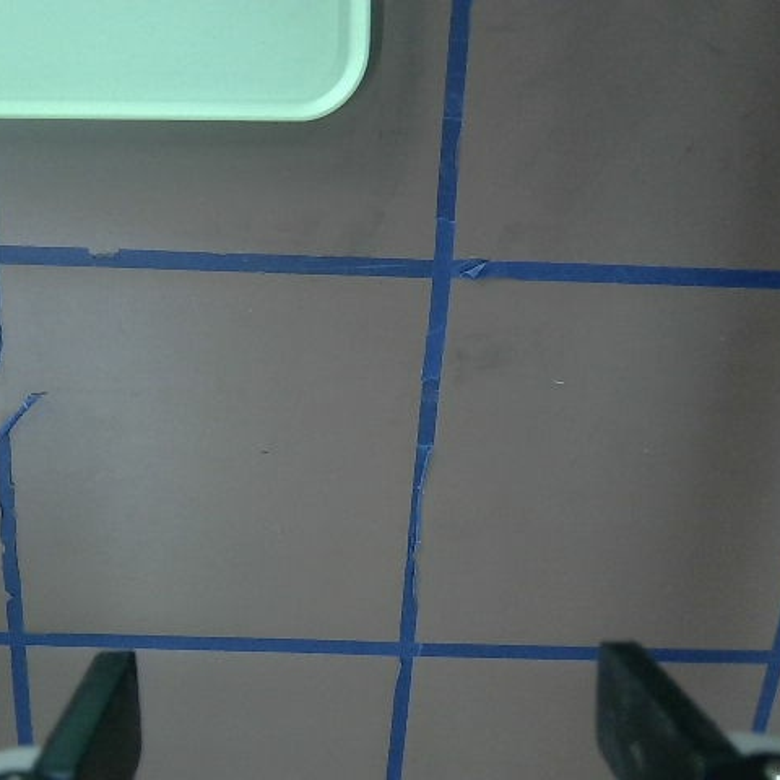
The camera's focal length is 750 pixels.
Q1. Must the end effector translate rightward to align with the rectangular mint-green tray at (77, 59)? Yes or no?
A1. no

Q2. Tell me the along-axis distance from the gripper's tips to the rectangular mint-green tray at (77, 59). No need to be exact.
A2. 23 centimeters

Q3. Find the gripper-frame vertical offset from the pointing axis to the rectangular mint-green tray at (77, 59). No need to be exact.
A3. up by 20 centimeters

